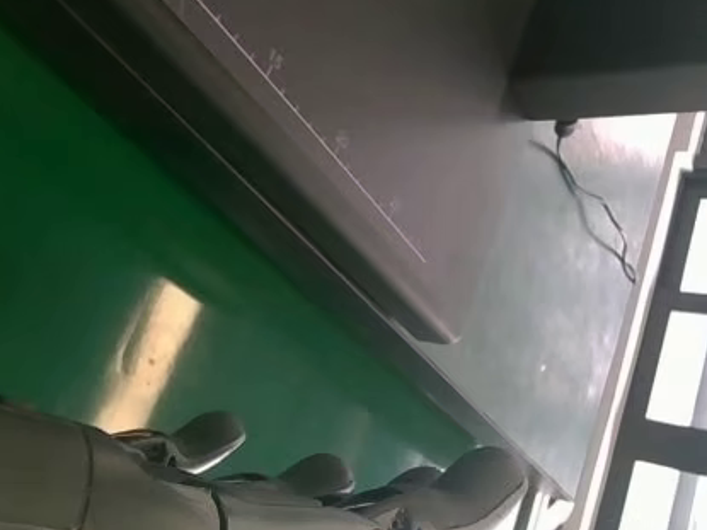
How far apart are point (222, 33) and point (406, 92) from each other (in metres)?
0.117

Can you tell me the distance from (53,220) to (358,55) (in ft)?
0.508

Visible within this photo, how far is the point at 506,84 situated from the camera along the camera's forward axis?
16.98 inches

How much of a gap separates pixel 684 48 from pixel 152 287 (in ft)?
0.980

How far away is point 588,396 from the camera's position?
2.228ft

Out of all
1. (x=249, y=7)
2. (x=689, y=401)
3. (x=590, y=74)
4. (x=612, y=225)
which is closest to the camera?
(x=249, y=7)

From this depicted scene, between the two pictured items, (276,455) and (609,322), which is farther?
(609,322)

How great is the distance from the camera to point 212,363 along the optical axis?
1.330ft

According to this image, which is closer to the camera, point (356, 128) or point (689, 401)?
point (356, 128)

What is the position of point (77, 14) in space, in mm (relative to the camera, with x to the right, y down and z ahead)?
(-98, -88, 257)

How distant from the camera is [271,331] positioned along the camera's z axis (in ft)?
1.439

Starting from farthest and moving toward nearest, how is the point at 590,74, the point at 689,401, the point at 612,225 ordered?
the point at 689,401 > the point at 612,225 > the point at 590,74

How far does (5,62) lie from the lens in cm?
30.3

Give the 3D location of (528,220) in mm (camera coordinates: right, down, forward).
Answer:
(128, -32, 546)

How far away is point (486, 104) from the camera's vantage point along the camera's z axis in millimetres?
417

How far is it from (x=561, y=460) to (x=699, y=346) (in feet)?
8.907

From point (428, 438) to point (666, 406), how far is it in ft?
8.928

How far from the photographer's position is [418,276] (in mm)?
376

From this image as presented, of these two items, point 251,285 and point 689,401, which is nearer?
point 251,285

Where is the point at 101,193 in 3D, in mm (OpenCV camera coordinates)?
(-119, -34, 343)

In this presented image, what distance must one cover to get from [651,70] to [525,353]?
0.796 ft

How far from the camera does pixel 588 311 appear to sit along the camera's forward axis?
657mm

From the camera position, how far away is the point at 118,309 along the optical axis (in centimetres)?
35.6
